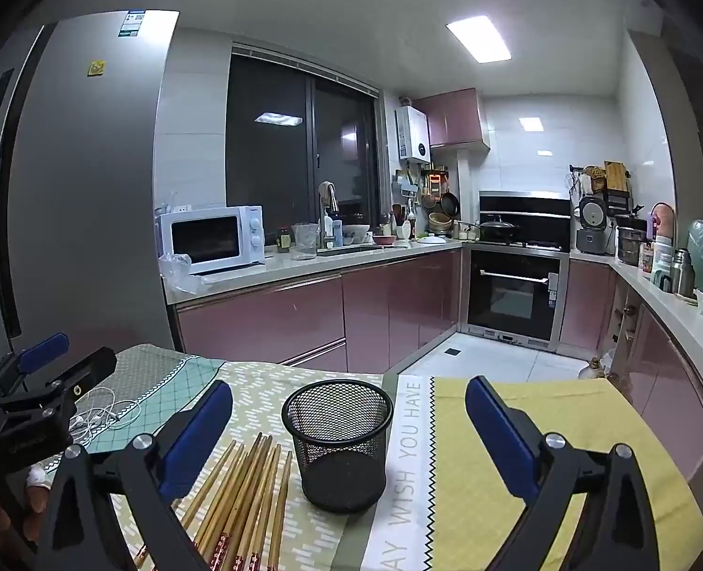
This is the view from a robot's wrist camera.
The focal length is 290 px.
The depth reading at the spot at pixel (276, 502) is 0.2 metres.
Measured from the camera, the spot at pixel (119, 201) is 0.5 metres away.
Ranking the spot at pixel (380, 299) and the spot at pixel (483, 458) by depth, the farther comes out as the spot at pixel (380, 299).
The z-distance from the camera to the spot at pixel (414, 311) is 1.8 metres.
